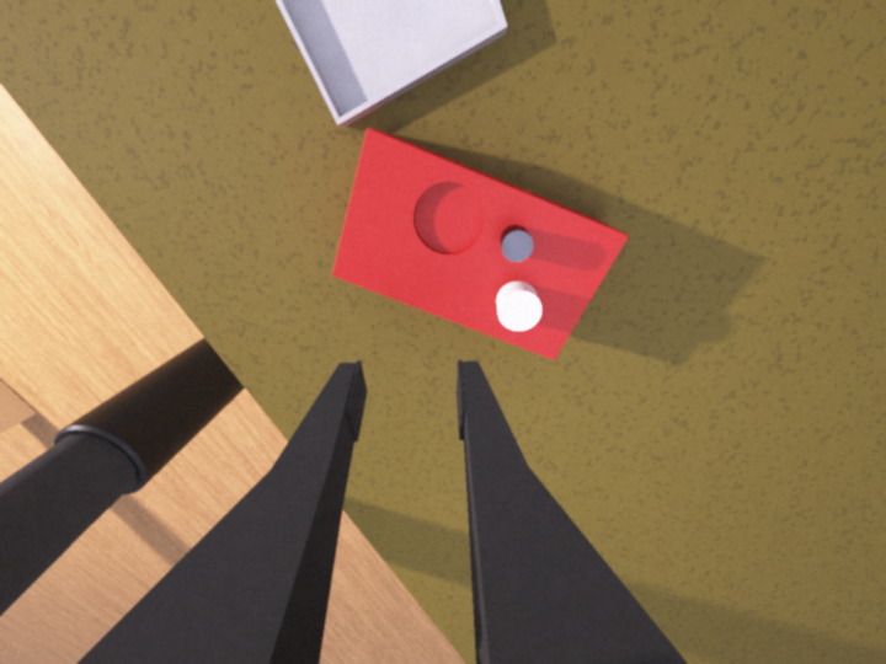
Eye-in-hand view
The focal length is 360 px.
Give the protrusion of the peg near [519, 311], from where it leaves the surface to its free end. 17 millimetres.
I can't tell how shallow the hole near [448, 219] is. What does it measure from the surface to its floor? 5 millimetres.
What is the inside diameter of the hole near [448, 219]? 39 millimetres.
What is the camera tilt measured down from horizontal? 64 deg.
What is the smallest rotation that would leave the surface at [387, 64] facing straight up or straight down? 0 deg.
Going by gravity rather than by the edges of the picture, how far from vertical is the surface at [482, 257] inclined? 90 deg.
